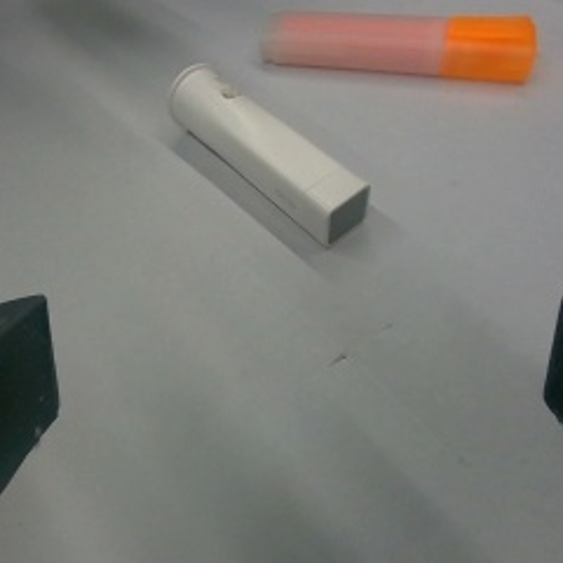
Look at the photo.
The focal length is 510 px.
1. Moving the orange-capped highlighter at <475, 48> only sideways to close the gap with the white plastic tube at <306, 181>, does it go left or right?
left
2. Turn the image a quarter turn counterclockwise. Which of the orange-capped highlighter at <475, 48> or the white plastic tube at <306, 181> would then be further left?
the orange-capped highlighter
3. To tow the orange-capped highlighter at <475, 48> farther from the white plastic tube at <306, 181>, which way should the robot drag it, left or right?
right
